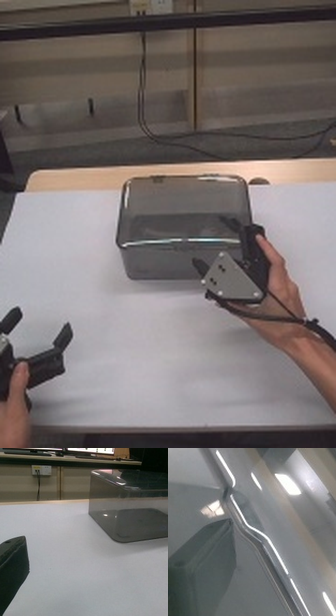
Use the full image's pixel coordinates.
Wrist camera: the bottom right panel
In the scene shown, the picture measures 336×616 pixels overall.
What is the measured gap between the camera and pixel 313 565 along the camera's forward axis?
15.2 cm

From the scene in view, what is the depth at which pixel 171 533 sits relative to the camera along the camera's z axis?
18.4 cm

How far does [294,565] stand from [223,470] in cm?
7.3

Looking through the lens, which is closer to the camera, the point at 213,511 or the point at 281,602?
the point at 281,602

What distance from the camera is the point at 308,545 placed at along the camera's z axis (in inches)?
6.48

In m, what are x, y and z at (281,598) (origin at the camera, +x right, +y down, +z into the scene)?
(0.016, 0.035, 0.125)

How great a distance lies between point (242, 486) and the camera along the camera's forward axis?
0.151 metres

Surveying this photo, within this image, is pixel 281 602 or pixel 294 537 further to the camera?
pixel 294 537

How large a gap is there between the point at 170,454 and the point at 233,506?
7.5 cm

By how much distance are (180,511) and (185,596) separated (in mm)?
118

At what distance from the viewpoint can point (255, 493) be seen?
0.157 meters

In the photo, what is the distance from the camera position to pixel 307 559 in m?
0.152

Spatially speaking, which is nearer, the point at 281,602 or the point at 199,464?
the point at 281,602

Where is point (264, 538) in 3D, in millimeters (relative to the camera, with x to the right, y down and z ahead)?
(8, 4, 134)

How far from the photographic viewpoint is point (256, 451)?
0.658 ft

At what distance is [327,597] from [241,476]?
0.096 metres

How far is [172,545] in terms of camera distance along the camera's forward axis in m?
0.184
